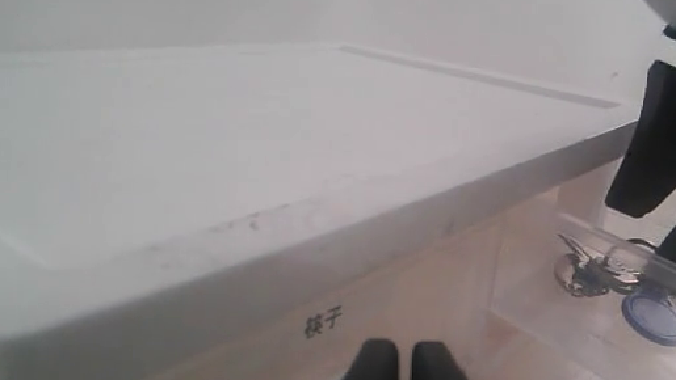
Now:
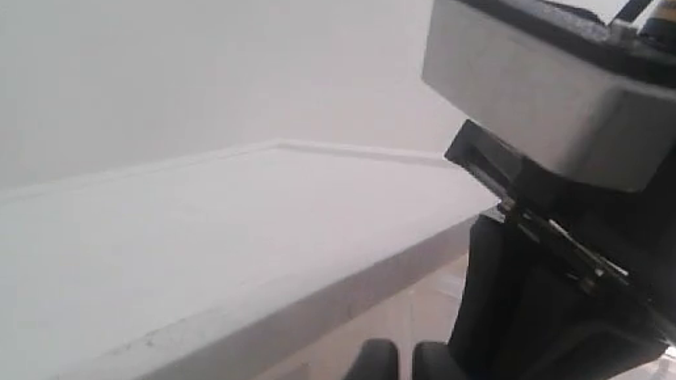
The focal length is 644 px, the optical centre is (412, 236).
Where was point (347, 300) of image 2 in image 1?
[453, 212]
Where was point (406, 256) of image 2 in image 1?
[514, 174]
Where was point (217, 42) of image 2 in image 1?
out of view
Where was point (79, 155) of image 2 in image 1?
[126, 33]
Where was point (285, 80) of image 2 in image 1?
out of view
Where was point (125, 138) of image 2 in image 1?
[175, 22]
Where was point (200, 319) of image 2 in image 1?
[302, 208]
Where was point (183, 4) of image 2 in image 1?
out of view
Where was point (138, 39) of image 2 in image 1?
out of view
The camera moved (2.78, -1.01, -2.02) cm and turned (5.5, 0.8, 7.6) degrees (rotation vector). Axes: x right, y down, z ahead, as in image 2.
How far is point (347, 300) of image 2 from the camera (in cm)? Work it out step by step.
In image 1: (453, 212)
Lens distortion: small
Without the rotation = (453, 212) rotated by (-5.5, -0.8, -7.6) degrees = (445, 269)
Parallax in x = 445 − 347 = 98 px
Pixels from centre = 445 − 412 = 33 px
Depth = (focal length × move right − pixels from centre × move ahead) ÷ parallax = (644 × 2.78 − 33 × (-2.02)) ÷ 98 = (1790.32 − (-66.66)) ÷ 98 = 1856.98 ÷ 98 = 18.9 cm
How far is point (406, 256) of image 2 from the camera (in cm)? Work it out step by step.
In image 1: (514, 174)
Lens distortion: small
Without the rotation = (514, 174) rotated by (-5.5, -0.8, -7.6) degrees = (499, 224)
Parallax in x = 499 − 406 = 93 px
Pixels from centre = 499 − 412 = 87 px
Depth = (focal length × move right − pixels from centre × move ahead) ÷ parallax = (644 × 2.78 − 87 × (-2.02)) ÷ 93 = (1790.32 − (-175.74)) ÷ 93 = 1966.06 ÷ 93 = 21.1 cm
